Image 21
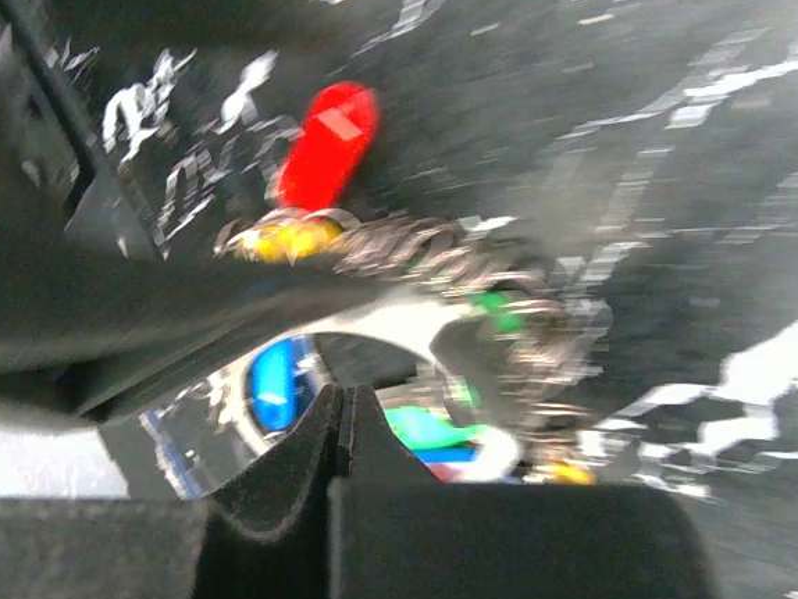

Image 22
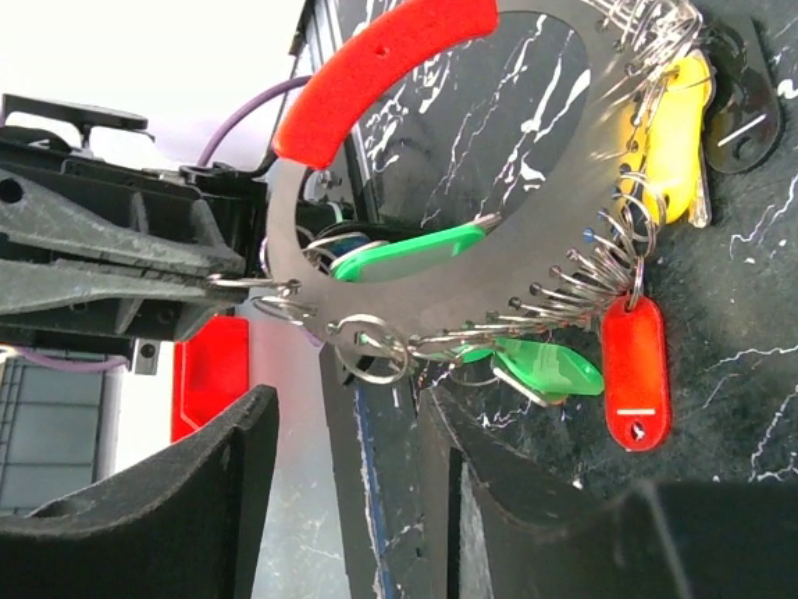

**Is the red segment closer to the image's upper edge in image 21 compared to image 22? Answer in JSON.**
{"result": "yes"}

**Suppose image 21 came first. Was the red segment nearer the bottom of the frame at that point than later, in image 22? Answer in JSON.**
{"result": "no"}

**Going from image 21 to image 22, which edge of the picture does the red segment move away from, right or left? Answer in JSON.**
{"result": "left"}

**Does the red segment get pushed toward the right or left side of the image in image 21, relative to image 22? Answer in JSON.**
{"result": "left"}

